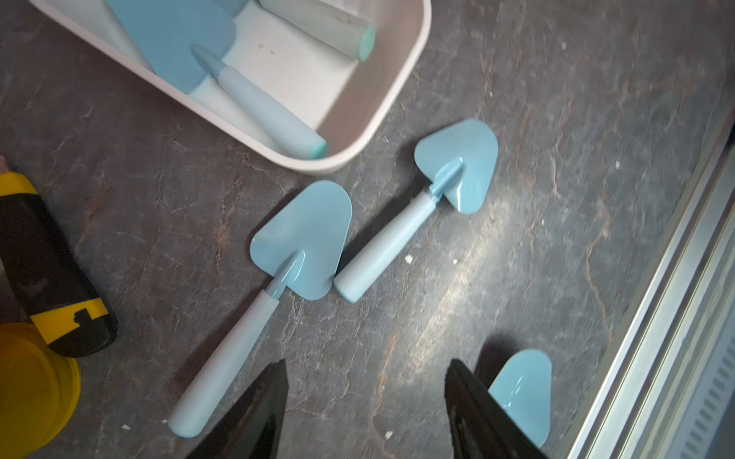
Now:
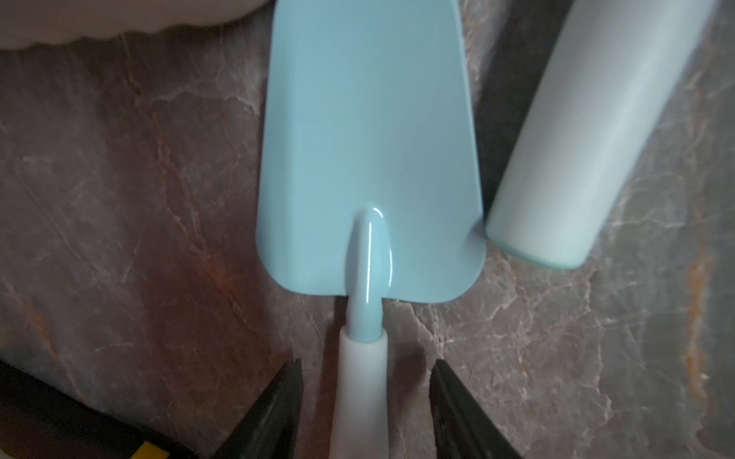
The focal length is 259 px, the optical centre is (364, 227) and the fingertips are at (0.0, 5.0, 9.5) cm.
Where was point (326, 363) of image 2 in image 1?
[240, 306]
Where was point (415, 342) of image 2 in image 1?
[287, 316]
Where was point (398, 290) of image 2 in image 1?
[294, 286]
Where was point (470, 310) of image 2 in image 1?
[316, 312]
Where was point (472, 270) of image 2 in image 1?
[323, 293]
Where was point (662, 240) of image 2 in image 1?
[386, 320]
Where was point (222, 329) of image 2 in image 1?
[202, 262]
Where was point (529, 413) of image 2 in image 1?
[315, 377]
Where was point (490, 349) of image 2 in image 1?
[314, 335]
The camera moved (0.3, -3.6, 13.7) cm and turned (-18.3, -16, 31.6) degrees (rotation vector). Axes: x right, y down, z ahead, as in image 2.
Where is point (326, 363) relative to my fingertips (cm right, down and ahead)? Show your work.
In image 1: (240, 306)
Lens distortion: small
Corrected for the turn = (240, 306) rotated by (18.3, 16, -31.6) degrees = (353, 250)
Parallax in y = 250 − 363 = -113 px
Pixels from centre = 250 − 227 = 23 px
Depth = (focal length × move down − pixels from centre × move ahead) ÷ parallax = (259 × (-3.6) − 23 × 13.7) ÷ (-113) = (-932.4 − 315.1) ÷ (-113) = -1247.5 ÷ (-113) = 11.0 cm
Right of the camera ≈ -1.6 cm
Down from the camera ≈ 5.5 cm
Offset = (right, down, depth) − fingertips = (-1.6, 5.5, 11.0) − (0.0, 5.0, 9.5) = (-1.6, 0.5, 1.5) cm
Would the fingertips close on that exact spot? maybe
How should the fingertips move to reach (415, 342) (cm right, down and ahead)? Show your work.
In image 1: (287, 316)
Lens distortion: small
Corrected for the turn = (287, 316) rotated by (18.3, 16, -31.6) degrees = (392, 238)
Parallax in y = 238 − 342 = -104 px
Pixels from centre = 238 − 227 = 11 px
Depth = (focal length × move down − pixels from centre × move ahead) ÷ parallax = (259 × (-3.6) − 11 × 13.7) ÷ (-104) = (-932.4 − 150.7) ÷ (-104) = -1083.1 ÷ (-104) = 10.4 cm
Right of the camera ≈ 2.0 cm
Down from the camera ≈ 4.3 cm
Offset = (right, down, depth) − fingertips = (2.0, 4.3, 10.4) − (0.0, 5.0, 9.5) = (2.0, -0.7, 0.9) cm
Would the fingertips close on that exact spot? maybe
